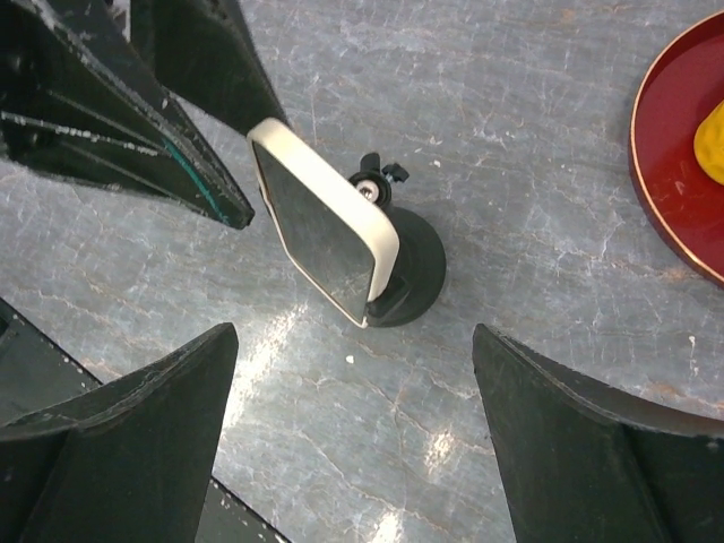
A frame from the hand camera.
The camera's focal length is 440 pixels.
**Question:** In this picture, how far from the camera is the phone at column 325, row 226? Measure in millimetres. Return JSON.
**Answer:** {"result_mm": 173}

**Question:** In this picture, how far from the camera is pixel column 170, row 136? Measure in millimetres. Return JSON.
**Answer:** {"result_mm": 139}

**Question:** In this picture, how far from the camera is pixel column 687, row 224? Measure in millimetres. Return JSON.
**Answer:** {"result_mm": 383}

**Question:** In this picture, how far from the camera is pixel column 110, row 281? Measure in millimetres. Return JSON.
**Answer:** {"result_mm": 437}

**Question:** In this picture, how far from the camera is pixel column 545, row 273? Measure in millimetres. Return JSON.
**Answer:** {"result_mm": 391}

